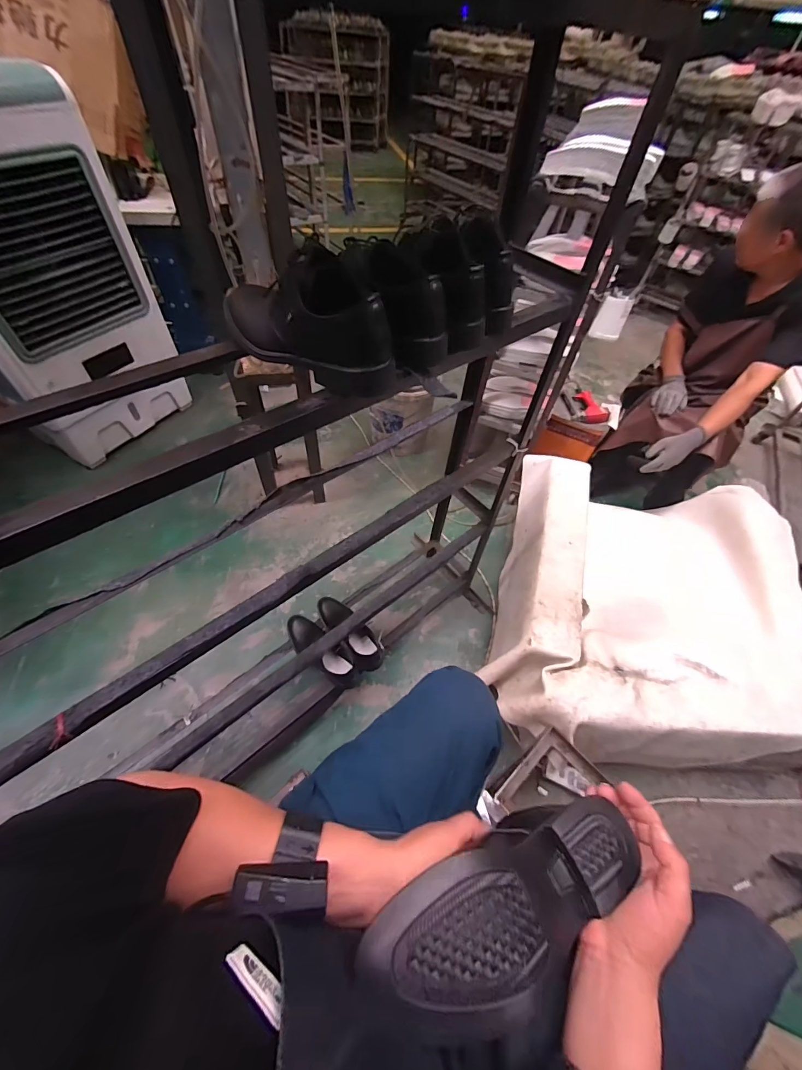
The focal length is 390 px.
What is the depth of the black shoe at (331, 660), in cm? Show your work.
Edges: (287, 622), (358, 681)
Actual size across the line of sight: about 26.4 cm
Apparent size = sqrt((358 - 287)^2 + (681 - 622)^2) = 92 px
Distance = focal length * actual size / apparent size = 390 * 26.4 / 92 = 111.9 cm
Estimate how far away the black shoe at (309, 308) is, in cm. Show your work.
Edges: (225, 319), (387, 319)
Actual size across the line of sight: about 18.8 cm
Apparent size = 387 - 225 = 162 px
Distance = focal length * actual size / apparent size = 390 * 18.8 / 162 = 45.3 cm
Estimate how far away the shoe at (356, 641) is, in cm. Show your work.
Edges: (323, 597), (379, 667)
Actual size across the line of sight: about 26.6 cm
Apparent size = sqrt((379 - 323)^2 + (667 - 597)^2) = 90 px
Distance = focal length * actual size / apparent size = 390 * 26.6 / 90 = 115.3 cm
